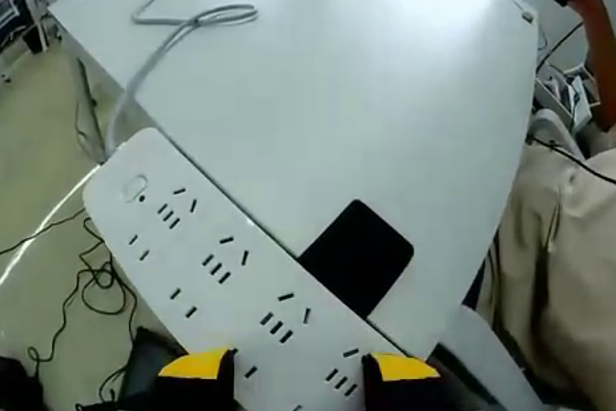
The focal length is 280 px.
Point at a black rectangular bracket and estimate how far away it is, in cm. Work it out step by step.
Position in the image: (355, 256)
Edges: (326, 228), (392, 286)
Span in pixels = sqrt((392 - 326)^2 + (286 - 228)^2) = 88 px
Actual span: about 5.1 cm
Depth = focal length * actual span / span in pixels = 280 * 5.1 / 88 = 16.2 cm
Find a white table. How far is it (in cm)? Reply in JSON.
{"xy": [369, 79], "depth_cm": 21.8}
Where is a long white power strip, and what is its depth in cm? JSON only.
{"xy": [229, 285], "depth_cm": 13.3}
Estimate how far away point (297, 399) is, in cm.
11.4
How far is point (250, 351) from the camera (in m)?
0.122
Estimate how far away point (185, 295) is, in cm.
13.0
